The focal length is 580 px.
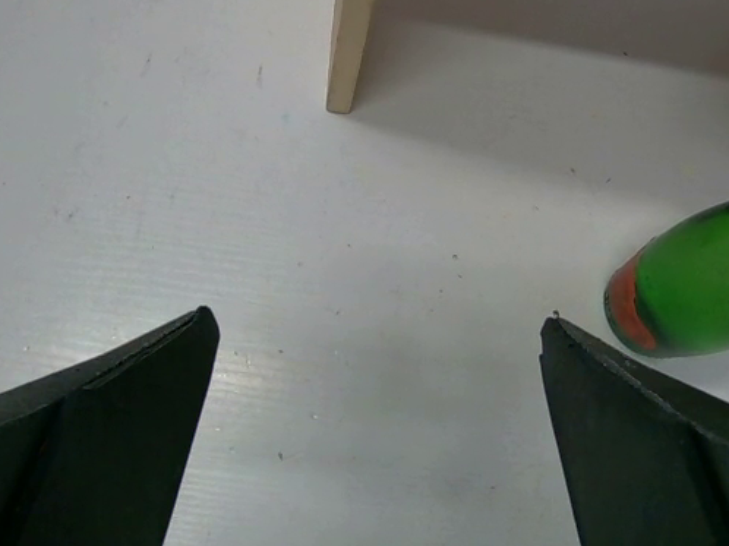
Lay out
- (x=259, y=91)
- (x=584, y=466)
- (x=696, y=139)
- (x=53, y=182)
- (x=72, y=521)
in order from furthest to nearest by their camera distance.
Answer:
(x=696, y=139), (x=259, y=91), (x=53, y=182), (x=584, y=466), (x=72, y=521)

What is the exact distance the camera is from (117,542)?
0.341ft

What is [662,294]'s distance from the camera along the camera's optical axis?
0.27 metres

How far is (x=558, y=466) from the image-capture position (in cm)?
29.7

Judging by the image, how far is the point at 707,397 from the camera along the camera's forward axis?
90mm

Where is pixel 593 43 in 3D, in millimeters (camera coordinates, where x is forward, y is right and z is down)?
(399, 166, -166)

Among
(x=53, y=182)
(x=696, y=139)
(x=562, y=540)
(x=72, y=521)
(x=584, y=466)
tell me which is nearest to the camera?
(x=72, y=521)

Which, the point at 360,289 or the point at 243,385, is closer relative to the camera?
the point at 243,385

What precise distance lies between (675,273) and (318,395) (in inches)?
7.27

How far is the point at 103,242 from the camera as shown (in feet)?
0.99

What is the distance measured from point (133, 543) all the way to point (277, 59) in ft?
1.00

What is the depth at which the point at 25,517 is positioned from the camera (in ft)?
0.26

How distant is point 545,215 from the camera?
1.135 ft

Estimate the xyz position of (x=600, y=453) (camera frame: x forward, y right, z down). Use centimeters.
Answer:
(10.4, 4.4, 3.3)

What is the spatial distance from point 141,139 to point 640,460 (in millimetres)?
307

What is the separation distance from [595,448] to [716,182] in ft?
1.14

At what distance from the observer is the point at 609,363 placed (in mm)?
105

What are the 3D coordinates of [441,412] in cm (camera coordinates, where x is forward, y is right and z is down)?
(29.8, 4.0, 7.2)

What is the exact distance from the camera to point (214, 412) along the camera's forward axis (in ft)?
0.93

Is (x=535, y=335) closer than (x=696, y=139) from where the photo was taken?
Yes

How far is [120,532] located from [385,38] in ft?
1.11

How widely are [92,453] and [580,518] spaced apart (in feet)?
0.31
